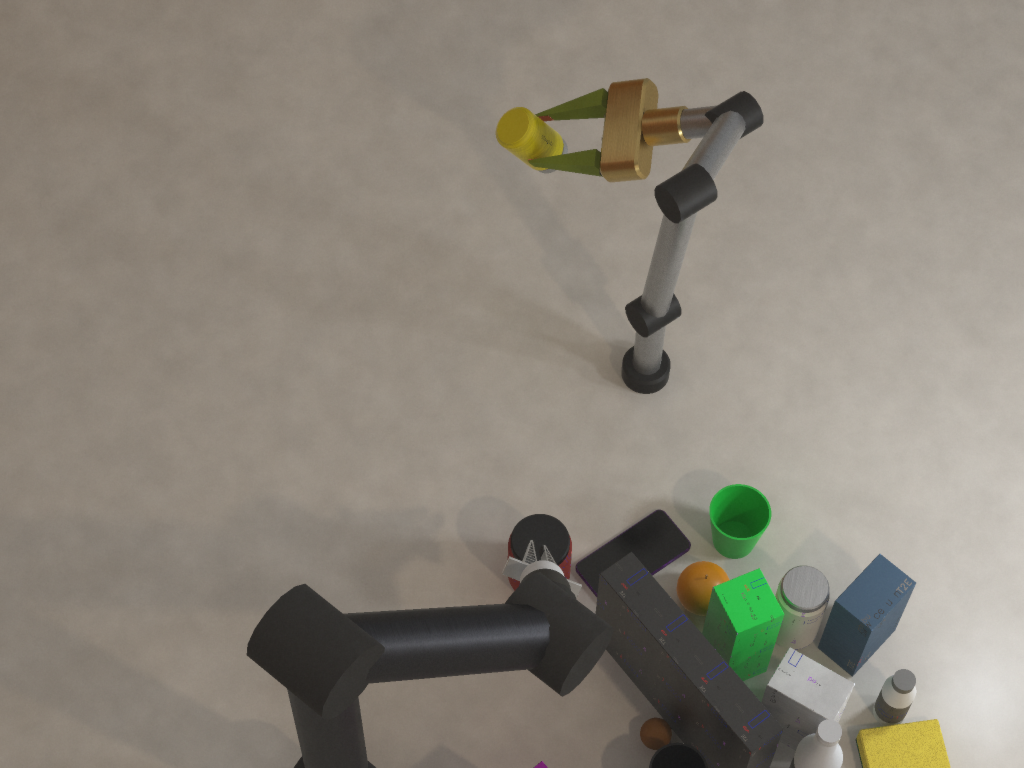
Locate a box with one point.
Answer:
[866,614]

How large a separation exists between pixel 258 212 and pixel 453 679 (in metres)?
0.833

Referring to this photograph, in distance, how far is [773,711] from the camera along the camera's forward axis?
266.0 centimetres

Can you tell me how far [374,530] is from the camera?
2.880 metres

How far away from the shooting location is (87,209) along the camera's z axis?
3148 mm

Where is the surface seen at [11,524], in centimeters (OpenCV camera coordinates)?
(-71.5, 20.1, 288.2)

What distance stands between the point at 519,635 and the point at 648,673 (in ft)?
1.406

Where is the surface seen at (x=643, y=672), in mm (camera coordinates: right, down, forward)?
(176, 386, 2703)

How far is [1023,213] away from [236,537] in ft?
4.321

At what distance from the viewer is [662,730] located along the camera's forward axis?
8.835ft

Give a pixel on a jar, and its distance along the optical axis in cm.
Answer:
[529,137], 283.6 cm

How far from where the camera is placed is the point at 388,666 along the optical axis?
2195mm

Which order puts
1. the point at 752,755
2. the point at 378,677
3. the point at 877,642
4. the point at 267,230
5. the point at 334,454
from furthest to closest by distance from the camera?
the point at 267,230 > the point at 334,454 > the point at 877,642 > the point at 752,755 > the point at 378,677

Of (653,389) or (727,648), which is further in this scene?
(653,389)

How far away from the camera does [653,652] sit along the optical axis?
2.616m

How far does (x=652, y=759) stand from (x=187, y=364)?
3.061 ft

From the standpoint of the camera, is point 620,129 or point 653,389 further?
point 653,389

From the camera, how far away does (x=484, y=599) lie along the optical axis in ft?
9.282

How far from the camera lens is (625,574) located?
262.2cm
